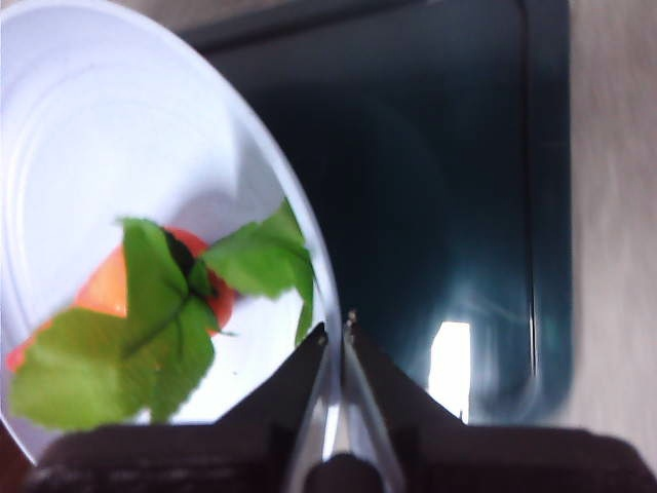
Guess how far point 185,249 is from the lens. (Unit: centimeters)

16.7 centimeters from the camera.

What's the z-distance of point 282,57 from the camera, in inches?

It's about 7.4 inches away.

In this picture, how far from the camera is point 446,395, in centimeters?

I'd say 17.9 centimeters.

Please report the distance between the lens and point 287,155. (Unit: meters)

About 0.192 meters from the camera.

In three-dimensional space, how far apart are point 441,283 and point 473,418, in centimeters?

approx 5.3 centimeters

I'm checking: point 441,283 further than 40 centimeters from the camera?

No.

